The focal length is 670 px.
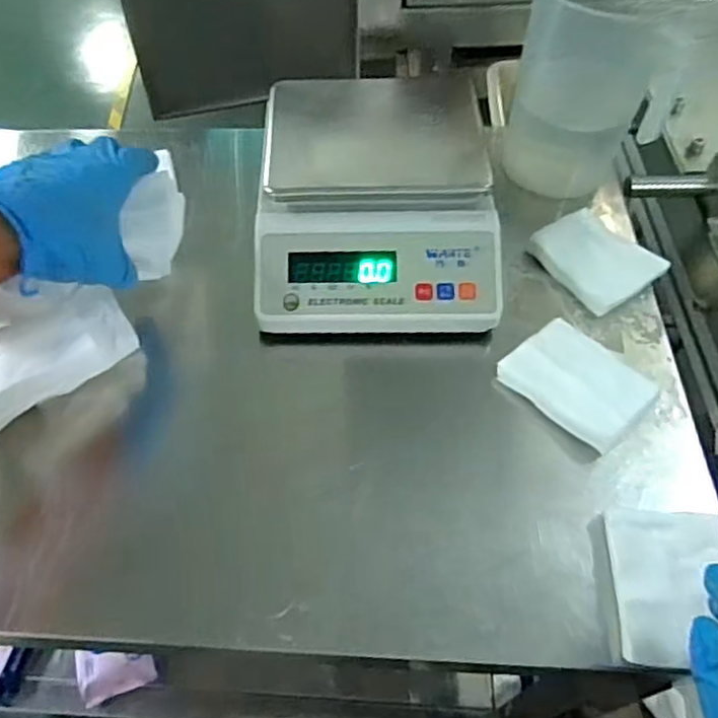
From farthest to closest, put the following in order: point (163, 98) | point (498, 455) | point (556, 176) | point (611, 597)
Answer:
point (163, 98) > point (556, 176) > point (498, 455) > point (611, 597)

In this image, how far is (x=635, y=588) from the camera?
42.3 centimetres

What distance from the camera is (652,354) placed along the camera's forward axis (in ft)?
1.730

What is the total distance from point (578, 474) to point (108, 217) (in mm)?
371

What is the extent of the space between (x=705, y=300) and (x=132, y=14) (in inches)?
60.40

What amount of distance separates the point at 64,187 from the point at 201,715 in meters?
0.748

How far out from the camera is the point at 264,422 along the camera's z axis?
1.666 feet

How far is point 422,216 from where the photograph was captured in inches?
20.71

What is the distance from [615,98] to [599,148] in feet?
0.150

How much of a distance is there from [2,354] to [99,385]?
0.074 metres

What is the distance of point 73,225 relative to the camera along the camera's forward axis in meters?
0.429

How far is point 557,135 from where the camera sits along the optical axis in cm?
57.6

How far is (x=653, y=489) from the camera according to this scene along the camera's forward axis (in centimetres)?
46.1

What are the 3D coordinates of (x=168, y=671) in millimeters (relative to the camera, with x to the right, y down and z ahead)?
(-259, 422, 884)

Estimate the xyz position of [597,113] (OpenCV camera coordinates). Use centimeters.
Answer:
(19.4, -20.3, 56.9)

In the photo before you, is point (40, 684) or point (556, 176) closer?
point (556, 176)

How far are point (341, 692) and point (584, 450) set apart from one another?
59.1 centimetres

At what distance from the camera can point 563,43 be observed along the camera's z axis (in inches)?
20.60

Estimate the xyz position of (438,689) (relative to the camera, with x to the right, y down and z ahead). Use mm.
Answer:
(100, 427, 883)

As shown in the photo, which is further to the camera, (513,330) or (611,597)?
(513,330)

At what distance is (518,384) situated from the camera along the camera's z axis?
49.5 cm

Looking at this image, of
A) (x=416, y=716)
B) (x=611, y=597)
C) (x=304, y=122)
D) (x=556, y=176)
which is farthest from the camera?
(x=416, y=716)

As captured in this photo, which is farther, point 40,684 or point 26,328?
point 40,684
